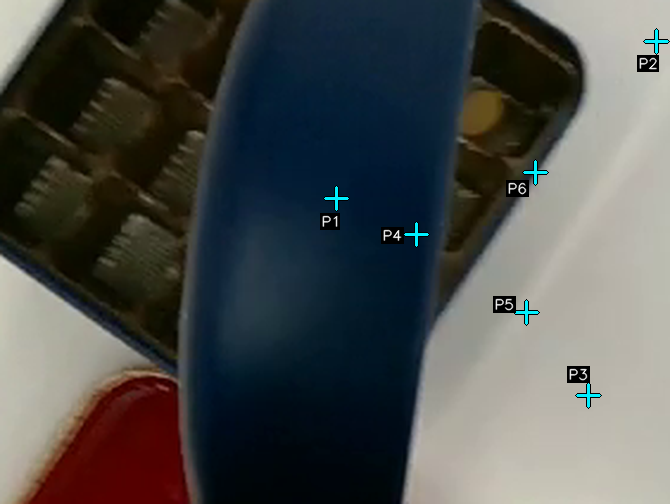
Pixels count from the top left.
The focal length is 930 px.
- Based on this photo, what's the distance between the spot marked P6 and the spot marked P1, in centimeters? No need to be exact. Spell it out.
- Thirty centimetres
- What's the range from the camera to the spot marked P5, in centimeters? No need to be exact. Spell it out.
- Thirty-eight centimetres
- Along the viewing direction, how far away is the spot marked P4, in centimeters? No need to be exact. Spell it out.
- Seven centimetres
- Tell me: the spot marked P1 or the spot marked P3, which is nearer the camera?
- The spot marked P1
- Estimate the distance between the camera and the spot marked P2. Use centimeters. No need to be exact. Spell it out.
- Forty centimetres
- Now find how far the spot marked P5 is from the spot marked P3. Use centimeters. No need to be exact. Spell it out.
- Four centimetres
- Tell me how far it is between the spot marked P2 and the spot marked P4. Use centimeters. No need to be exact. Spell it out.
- Thirty-six centimetres
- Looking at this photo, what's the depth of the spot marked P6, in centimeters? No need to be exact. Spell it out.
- Thirty-six centimetres
